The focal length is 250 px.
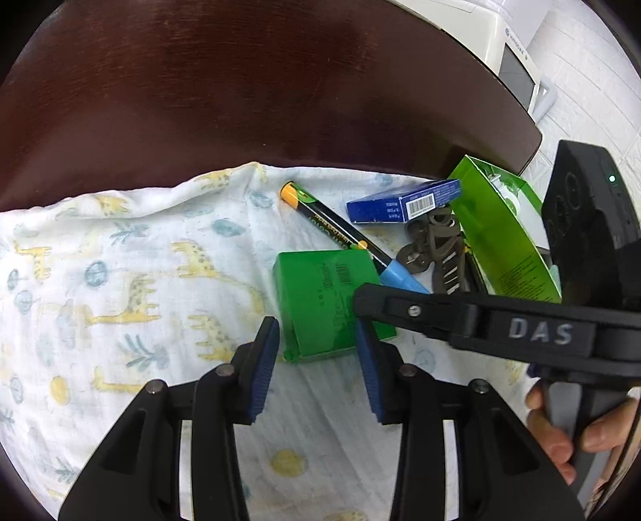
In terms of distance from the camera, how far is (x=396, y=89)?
0.476 feet

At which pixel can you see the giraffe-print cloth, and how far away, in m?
(120, 281), 0.113 m

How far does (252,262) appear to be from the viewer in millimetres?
149

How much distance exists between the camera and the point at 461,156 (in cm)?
24.0

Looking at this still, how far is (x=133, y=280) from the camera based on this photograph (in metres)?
0.116

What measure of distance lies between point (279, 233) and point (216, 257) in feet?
0.154

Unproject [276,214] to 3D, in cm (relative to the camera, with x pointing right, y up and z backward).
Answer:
(-3.3, 3.4, -17.3)

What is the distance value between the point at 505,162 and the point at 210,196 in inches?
16.07

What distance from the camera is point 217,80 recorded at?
0.334 ft

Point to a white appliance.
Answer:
(501, 40)

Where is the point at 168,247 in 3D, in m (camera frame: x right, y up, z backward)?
(-0.099, 0.010, -0.136)

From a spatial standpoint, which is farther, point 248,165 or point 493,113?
point 493,113

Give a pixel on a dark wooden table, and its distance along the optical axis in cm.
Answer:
(240, 100), 11.9 cm

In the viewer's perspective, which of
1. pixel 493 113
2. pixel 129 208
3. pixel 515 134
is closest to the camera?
pixel 129 208

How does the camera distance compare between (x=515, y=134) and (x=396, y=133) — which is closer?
(x=396, y=133)

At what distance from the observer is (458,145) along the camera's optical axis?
8.72 inches

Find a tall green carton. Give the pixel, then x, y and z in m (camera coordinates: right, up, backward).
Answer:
(501, 241), at (0.188, 0.022, -0.205)

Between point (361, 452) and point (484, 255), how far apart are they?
231 millimetres

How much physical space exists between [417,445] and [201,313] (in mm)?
121

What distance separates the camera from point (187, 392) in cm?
6.5

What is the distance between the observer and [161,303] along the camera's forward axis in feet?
0.383

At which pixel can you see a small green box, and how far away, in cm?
(325, 301), 12.7 cm
